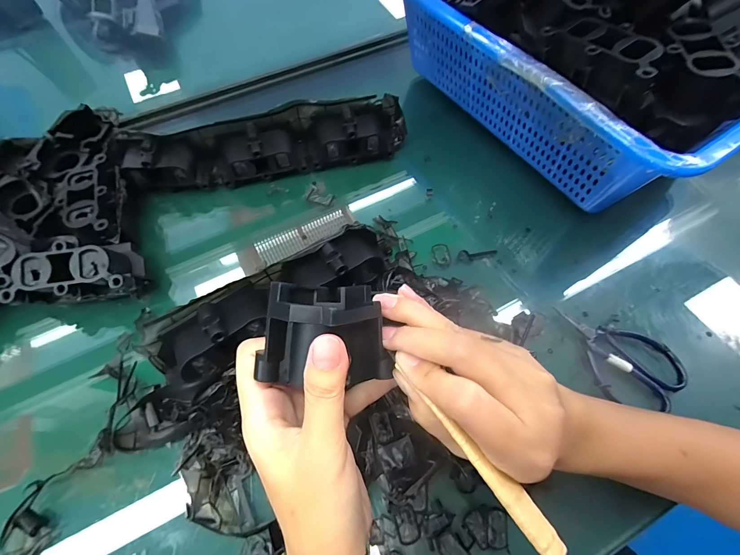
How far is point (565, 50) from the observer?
0.916 feet

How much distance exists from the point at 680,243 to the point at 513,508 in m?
0.74

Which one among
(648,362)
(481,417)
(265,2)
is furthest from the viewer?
(265,2)

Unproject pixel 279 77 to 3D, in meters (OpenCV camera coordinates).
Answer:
(-0.133, -0.292, 0.504)

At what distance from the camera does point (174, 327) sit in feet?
0.90

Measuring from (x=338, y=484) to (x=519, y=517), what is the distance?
0.246 feet

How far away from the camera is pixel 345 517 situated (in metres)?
0.15

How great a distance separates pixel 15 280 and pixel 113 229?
0.270 ft

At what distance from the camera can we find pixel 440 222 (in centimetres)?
54.2

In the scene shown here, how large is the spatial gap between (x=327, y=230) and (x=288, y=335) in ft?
1.96

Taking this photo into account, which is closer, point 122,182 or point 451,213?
point 122,182

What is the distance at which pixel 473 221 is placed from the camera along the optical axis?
49.9cm

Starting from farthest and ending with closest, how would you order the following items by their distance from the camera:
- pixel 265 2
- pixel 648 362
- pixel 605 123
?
pixel 265 2 > pixel 648 362 > pixel 605 123

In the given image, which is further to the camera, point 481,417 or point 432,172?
point 432,172

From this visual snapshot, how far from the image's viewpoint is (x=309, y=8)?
69.9 cm

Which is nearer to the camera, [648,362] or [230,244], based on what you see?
[648,362]

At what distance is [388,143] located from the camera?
0.41m

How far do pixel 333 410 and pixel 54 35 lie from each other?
0.81 meters

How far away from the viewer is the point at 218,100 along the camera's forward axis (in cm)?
48.9

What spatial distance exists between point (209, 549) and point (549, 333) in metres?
0.33

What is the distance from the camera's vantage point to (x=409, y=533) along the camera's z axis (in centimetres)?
25.3

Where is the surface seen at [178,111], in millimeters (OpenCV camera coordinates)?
(-257, -222, 461)

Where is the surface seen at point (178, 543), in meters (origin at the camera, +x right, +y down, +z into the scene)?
(-0.140, 0.194, 0.252)
